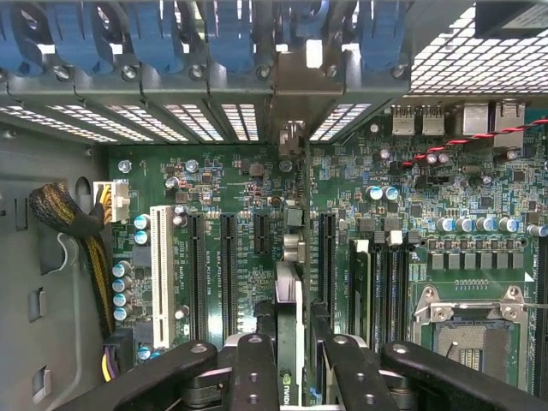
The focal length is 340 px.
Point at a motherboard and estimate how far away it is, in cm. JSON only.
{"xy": [417, 252], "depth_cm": 21.6}
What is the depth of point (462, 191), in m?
0.21
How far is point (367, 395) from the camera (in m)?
0.07
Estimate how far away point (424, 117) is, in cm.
19.6
